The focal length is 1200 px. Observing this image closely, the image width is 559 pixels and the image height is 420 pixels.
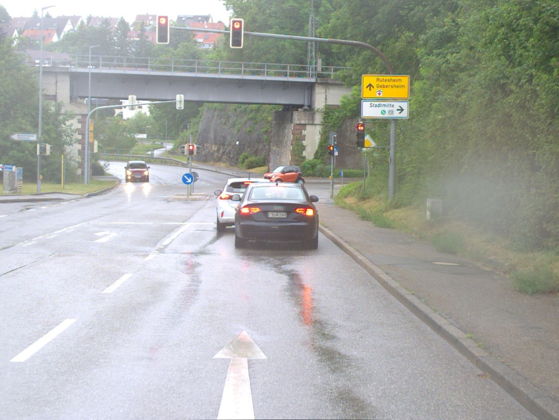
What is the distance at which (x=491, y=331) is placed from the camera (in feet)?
38.4

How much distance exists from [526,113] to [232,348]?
12297 mm

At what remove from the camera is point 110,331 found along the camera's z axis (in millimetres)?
12031

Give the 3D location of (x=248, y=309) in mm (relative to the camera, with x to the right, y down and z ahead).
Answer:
(-370, 1176, 14221)

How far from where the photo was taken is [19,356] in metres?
10.4

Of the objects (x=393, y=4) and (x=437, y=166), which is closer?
(x=437, y=166)

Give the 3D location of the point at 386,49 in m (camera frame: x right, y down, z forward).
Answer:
(4.66, -6.91, 52.11)

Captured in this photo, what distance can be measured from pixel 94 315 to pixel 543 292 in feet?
20.6

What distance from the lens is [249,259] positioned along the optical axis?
2188cm

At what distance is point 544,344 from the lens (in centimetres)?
1090

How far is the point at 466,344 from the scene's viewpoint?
1097cm

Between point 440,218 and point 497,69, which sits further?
point 440,218

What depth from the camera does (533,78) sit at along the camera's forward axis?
22.5 metres

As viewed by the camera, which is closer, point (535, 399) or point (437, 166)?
point (535, 399)

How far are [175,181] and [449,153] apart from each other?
2901 cm

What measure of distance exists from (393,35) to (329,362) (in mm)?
46484

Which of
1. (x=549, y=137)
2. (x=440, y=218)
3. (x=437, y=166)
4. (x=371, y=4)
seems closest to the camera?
(x=549, y=137)

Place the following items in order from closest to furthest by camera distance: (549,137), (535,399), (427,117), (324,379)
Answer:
(535,399) → (324,379) → (549,137) → (427,117)

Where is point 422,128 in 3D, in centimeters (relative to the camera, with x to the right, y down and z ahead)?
(511, -290, 4292)

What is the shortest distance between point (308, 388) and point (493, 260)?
1328 cm

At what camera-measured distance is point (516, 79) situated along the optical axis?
24.0 m

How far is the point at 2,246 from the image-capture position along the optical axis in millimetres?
24737

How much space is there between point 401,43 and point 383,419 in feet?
173
